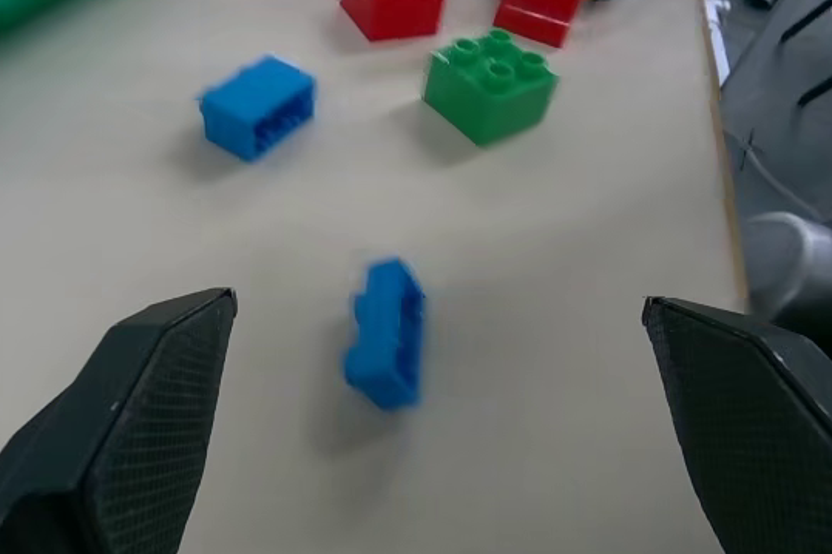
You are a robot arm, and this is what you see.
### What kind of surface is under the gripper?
It is a plain, pale, flat surface that looks like a tabletop.

### The smaller blue block at (x=385, y=335) length, in centimetres? Leave out the unit.
3.4

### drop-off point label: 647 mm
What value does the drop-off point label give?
The drop-off point label gives 647 mm.

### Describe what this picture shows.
Two dark gripper fingers reach over a pale surface with blue, green and red toy building blocks scattered on it.

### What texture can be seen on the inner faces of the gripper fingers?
They have a fine grid-like texture.

### Tell me how far into the scene the smaller blue block at (x=385, y=335) sits, measured from the camera. [centimetres] Leave out the unit.
12.8

